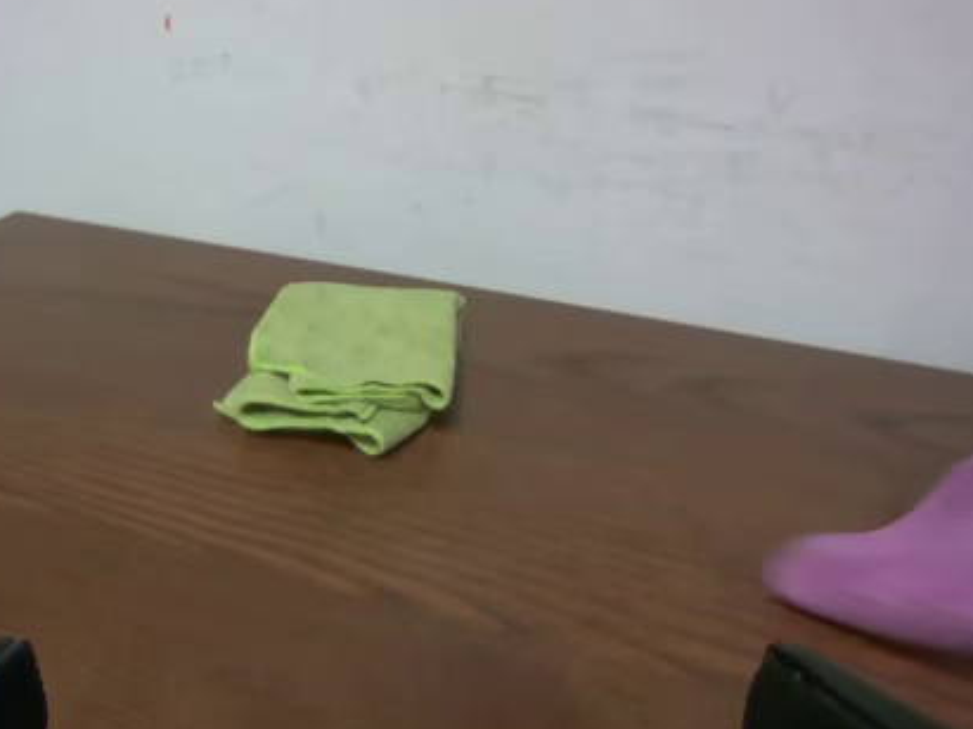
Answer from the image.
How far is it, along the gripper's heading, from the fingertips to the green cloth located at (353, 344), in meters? 0.351 m
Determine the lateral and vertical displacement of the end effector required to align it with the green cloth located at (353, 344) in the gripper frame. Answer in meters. Left 0.022 m, then down 0.093 m
